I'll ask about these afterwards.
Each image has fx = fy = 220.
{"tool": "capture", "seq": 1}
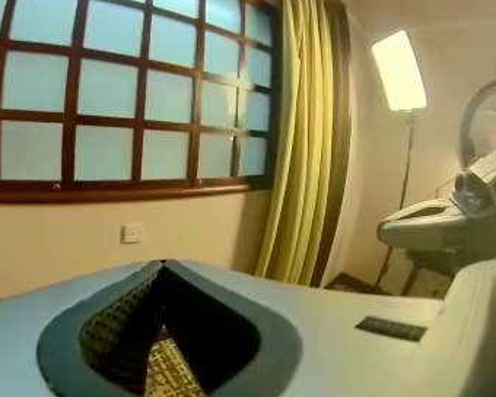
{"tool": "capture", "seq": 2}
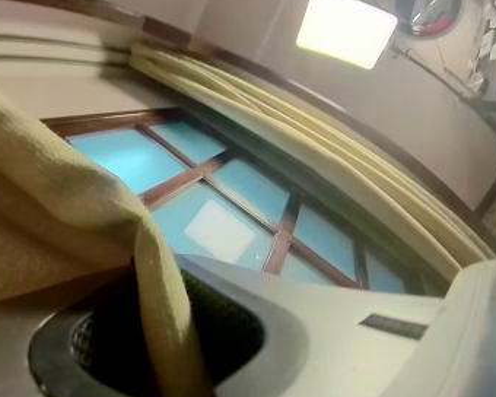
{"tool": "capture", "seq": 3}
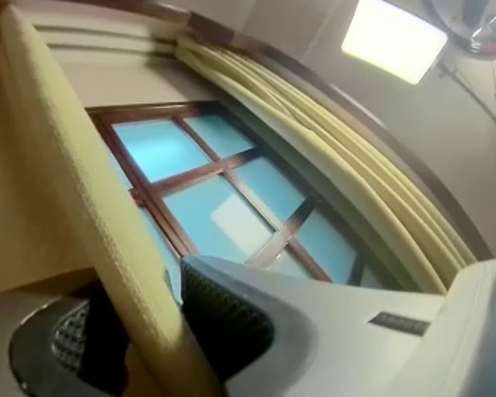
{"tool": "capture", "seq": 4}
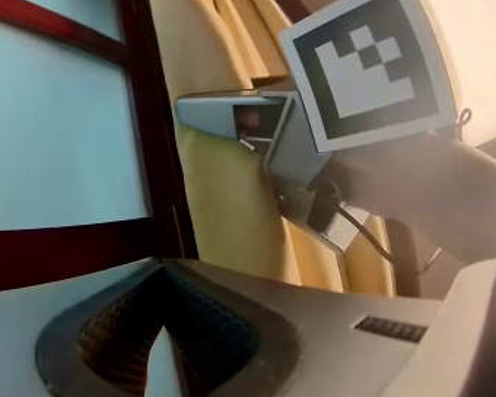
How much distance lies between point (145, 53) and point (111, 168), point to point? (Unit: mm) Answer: About 230mm.
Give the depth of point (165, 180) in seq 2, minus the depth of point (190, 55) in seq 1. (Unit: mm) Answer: -381mm.
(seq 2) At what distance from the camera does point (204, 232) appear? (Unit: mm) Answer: About 455mm.
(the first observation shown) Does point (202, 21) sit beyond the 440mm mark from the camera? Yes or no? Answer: Yes.
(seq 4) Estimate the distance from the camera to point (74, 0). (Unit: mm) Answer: About 161mm.
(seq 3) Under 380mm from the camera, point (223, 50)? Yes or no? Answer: No.
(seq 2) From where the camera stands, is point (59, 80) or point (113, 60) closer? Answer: Point (59, 80).
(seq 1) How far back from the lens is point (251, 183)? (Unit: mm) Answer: About 1383mm.
